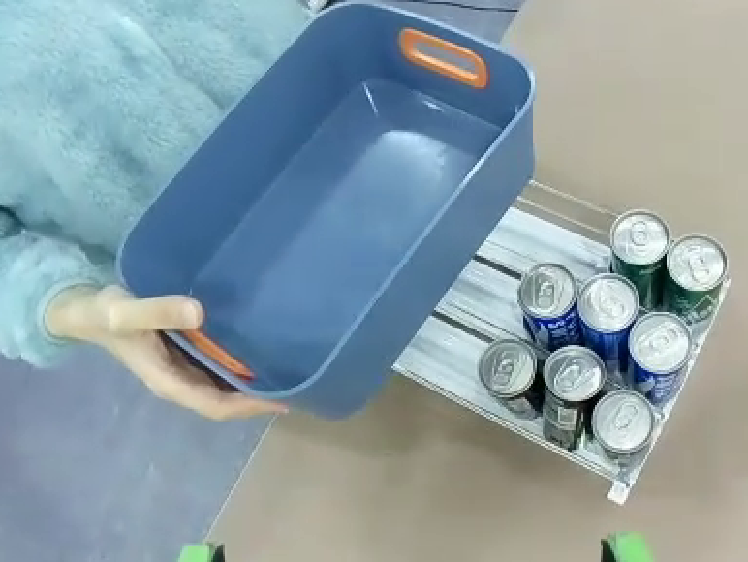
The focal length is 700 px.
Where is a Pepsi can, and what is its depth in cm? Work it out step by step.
Pixel: (549, 285)
Edge pixels: (522, 308), (576, 305)
Size in pixels = √((576 − 522)² + (308 − 305)²) = 54 px
Real size ≈ 4.6 cm
Depth = focal length × real size / size in pixels = 700 × 4.6 / 54 = 59.6 cm
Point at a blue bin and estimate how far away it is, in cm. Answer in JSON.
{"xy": [338, 202], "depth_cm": 57.3}
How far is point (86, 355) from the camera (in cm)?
202.4
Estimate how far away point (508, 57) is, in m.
0.48
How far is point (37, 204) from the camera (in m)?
0.58
